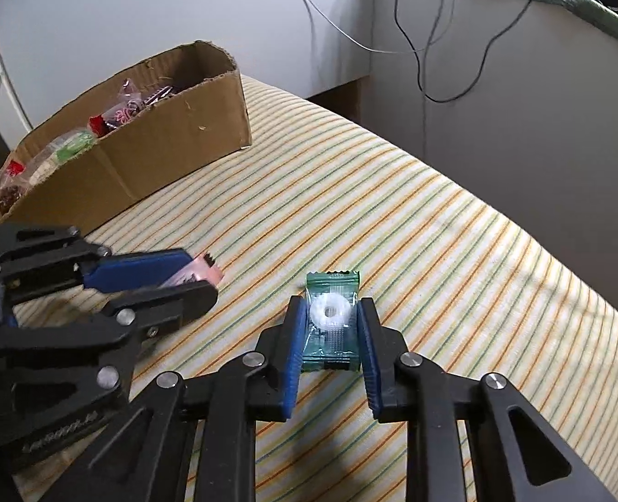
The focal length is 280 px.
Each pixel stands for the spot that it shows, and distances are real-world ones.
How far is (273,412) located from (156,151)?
0.165 m

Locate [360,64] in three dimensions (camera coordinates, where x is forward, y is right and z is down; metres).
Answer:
(0.495, 0.103, -0.391)

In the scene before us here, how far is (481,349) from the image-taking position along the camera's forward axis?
0.108 meters

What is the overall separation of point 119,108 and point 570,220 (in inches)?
24.43

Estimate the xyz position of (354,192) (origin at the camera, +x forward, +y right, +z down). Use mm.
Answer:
(164, 27, -35)

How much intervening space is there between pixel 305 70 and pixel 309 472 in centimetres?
54.4

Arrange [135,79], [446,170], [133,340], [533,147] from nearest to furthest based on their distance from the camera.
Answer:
[133,340]
[135,79]
[533,147]
[446,170]

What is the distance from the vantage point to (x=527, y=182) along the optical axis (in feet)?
1.236

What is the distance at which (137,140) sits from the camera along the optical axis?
5.57 inches

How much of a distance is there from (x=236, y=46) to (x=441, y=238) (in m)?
0.395

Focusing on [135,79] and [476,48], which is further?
[476,48]

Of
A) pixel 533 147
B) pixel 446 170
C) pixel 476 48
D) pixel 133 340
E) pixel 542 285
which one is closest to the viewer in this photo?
pixel 133 340

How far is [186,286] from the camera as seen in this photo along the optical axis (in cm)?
11.5

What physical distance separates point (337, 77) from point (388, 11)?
17.9 centimetres

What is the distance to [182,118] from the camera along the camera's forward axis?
151mm

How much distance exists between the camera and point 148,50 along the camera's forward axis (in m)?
0.253

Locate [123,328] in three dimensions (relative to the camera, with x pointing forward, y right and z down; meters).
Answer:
(0.082, -0.066, 0.028)

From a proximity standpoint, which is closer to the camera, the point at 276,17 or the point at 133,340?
the point at 133,340

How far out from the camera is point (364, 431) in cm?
9.7

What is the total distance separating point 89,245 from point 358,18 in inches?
22.32

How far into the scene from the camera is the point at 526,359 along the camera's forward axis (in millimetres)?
100

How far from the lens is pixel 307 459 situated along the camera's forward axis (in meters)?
0.093

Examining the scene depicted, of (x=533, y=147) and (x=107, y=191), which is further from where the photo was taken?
(x=533, y=147)
